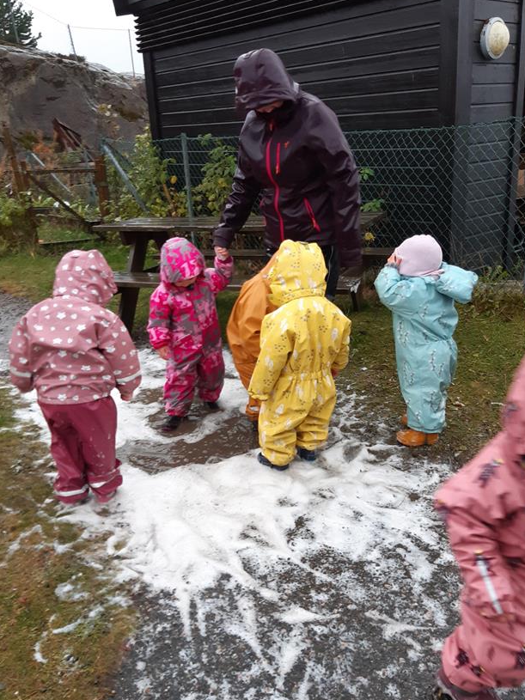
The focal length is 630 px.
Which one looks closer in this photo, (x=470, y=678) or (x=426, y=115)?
(x=470, y=678)

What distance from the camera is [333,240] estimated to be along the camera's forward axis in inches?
160

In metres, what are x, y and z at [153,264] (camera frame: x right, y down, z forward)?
(-1.36, -1.07, 7.90)

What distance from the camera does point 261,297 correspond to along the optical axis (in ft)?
11.9

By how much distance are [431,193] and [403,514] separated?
3843 millimetres

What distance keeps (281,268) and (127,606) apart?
181 centimetres

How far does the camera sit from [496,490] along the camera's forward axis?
1704 mm

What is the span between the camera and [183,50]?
821cm

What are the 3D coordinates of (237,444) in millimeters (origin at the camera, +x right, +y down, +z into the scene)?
(-158, 602, 3984)

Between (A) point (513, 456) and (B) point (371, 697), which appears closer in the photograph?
(A) point (513, 456)

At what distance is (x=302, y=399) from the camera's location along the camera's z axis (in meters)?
3.46

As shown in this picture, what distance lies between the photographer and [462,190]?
5.86 m

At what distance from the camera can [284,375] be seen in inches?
134

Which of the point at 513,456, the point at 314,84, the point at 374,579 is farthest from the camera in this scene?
the point at 314,84

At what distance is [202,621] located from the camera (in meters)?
2.54

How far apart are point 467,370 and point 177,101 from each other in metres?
5.83

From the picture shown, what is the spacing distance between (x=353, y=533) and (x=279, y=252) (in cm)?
152

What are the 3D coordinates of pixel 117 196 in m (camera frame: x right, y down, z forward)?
(-2.33, -2.47, 10.22)

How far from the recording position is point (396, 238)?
6.54 meters

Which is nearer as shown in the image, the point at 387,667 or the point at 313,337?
the point at 387,667

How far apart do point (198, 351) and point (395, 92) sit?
11.8 ft

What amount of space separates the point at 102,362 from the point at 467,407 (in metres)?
2.47

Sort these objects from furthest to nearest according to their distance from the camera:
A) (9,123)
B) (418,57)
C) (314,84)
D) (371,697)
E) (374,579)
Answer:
(9,123), (314,84), (418,57), (374,579), (371,697)
